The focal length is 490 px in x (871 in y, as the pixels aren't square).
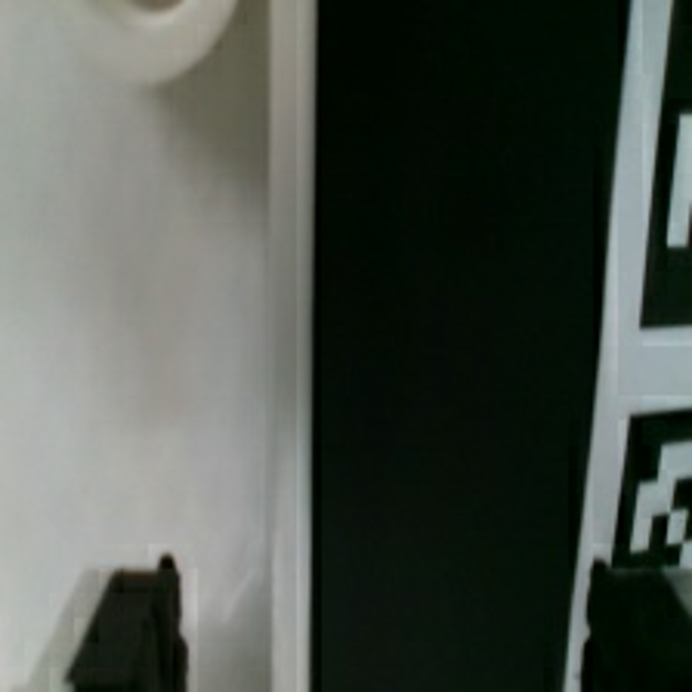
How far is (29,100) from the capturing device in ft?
0.329

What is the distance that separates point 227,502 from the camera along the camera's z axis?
122 millimetres

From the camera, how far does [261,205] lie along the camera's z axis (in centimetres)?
11.2

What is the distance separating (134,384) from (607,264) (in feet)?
0.399

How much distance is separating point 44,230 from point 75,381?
20mm

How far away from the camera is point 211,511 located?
122mm

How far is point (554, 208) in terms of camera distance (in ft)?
0.414

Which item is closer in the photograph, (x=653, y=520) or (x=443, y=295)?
(x=443, y=295)

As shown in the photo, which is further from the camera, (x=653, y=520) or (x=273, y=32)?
(x=653, y=520)

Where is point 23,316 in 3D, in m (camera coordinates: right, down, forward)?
(-0.072, -0.003, 0.107)

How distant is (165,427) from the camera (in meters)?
0.116

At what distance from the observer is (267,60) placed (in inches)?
4.22

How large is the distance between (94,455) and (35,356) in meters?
0.017

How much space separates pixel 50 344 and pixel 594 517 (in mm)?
146

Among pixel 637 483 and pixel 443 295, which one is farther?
pixel 637 483

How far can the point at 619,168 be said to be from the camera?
12.7 cm

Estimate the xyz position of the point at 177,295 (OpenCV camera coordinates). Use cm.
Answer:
(-4.0, -0.6, 11.2)

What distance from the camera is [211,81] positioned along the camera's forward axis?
0.105 metres

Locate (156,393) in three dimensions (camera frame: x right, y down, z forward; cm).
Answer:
(-4.6, 0.7, 11.5)

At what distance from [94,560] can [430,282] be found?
3.56 inches

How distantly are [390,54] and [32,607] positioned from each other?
0.370 feet
